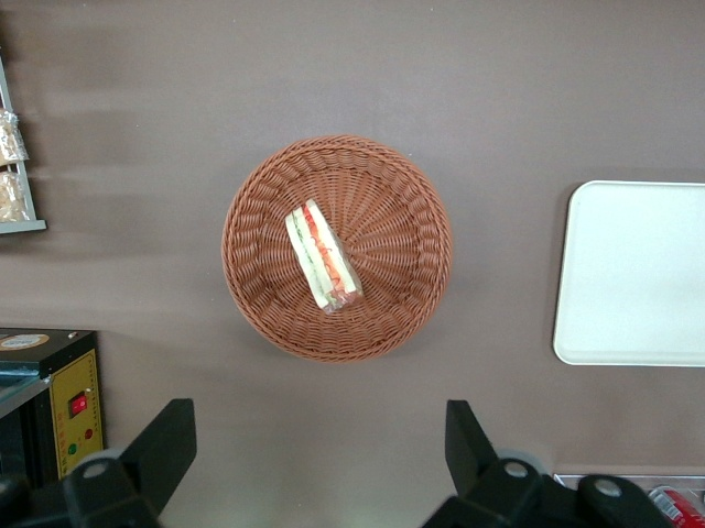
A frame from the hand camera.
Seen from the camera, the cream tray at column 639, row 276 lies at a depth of sixty-one centimetres.
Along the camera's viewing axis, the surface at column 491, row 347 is sixty-three centimetres out.
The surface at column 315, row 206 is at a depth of fifty-five centimetres.
